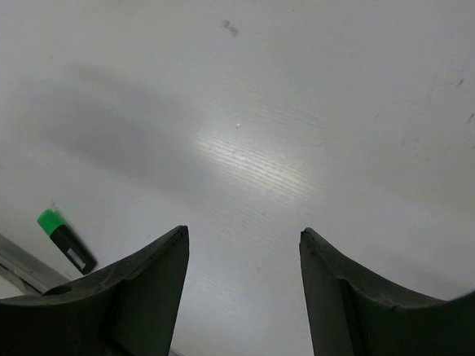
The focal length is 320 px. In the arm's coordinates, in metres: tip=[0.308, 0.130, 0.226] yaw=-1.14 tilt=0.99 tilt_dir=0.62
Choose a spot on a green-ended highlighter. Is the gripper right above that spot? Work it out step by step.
Green-ended highlighter: pixel (50, 220)
Where the gripper would land: (305, 228)
Gap right in the image ≈ -0.344 m
Gap up in the image ≈ 0.008 m
Image right, in the arm's axes = (cos(yaw), sin(yaw)) = (cos(-1.14), sin(-1.14)) = (0.418, -0.909)
Image up, in the arm's axes = (-sin(yaw), cos(yaw)) = (0.909, 0.418)
Move = gap right × image right + gap up × image up = -0.344 × (0.418, -0.909) + 0.008 × (0.909, 0.418) = (-0.137, 0.316) m
Target = tip + move = (0.308, 0.130) + (-0.137, 0.316) = (0.171, 0.446) m
Length of the move = √((-0.137)² + 0.316²) = 0.344 m
Lined up (within 0.02 m)? 0.344 ≥ 0.02, so no
